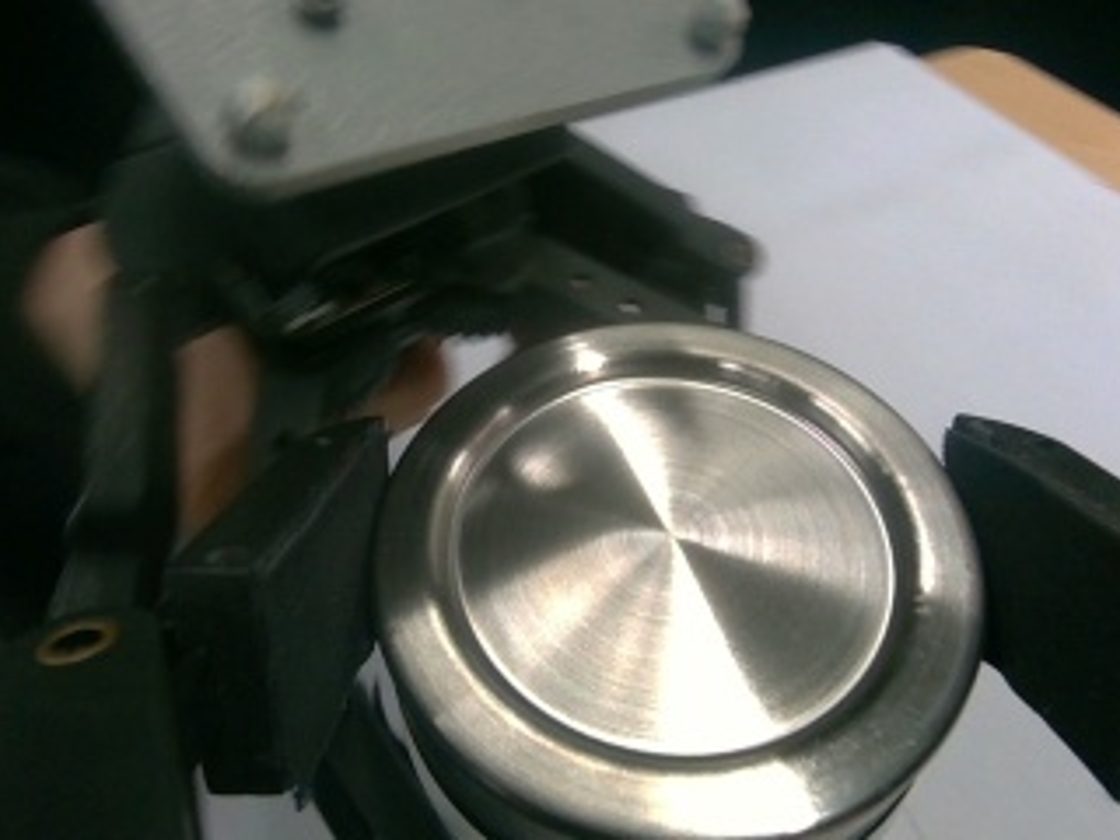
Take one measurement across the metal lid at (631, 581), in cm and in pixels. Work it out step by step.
Real span ≈ 6.2 cm
Endpoints: (379, 581), (978, 581)
Span in pixels = 978 - 379 = 599 px
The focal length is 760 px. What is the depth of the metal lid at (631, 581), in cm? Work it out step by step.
Distance from the camera = focal length * real span / span in pixels = 760 * 6.2 / 599 = 7.9 cm
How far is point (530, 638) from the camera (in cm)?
7.4
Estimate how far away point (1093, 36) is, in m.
1.329
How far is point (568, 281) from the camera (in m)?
0.133
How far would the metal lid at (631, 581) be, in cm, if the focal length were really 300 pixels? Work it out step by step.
Distance from the camera = focal length * real span / span in pixels = 300 * 6.2 / 599 = 3.1 cm
